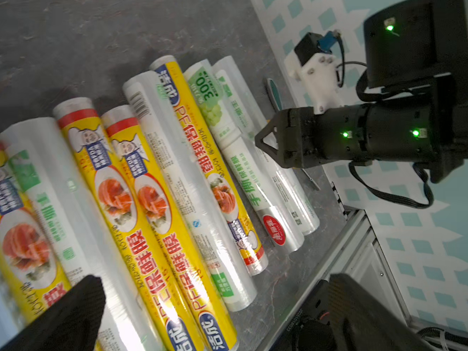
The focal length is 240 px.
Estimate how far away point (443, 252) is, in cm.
46.6
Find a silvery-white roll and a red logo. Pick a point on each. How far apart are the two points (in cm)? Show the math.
Silvery-white roll: pixel (41, 159), depth: about 21.7 cm
Red logo: pixel (273, 228), depth: about 36.4 cm
Offset across the image: about 27.1 cm
Depth offset = 36.4 - 21.7 = 14.7 cm
Straight-line distance = sqrt(offset across the image^2 + depth offset^2) = sqrt(27.1^2 + 14.7^2) = 30.8 cm
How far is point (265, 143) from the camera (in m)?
0.35
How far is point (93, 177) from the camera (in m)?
0.24
